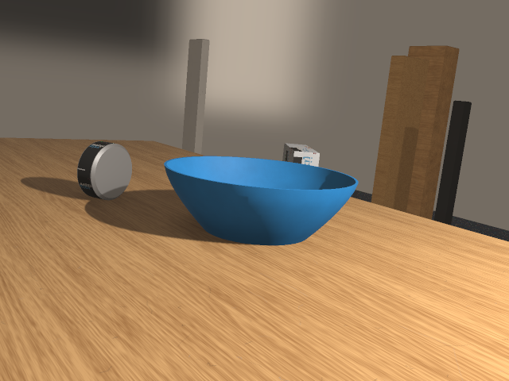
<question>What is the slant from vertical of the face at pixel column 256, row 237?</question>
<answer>42 degrees.</answer>
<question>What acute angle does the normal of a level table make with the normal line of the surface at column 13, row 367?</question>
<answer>0 degrees.</answer>
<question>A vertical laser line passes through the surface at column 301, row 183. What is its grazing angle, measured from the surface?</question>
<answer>32 degrees.</answer>
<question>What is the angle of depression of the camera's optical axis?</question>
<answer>11 degrees.</answer>
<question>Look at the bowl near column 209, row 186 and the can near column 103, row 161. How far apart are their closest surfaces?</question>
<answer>4.2 inches.</answer>
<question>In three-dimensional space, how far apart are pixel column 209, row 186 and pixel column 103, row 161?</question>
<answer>9.6 inches.</answer>
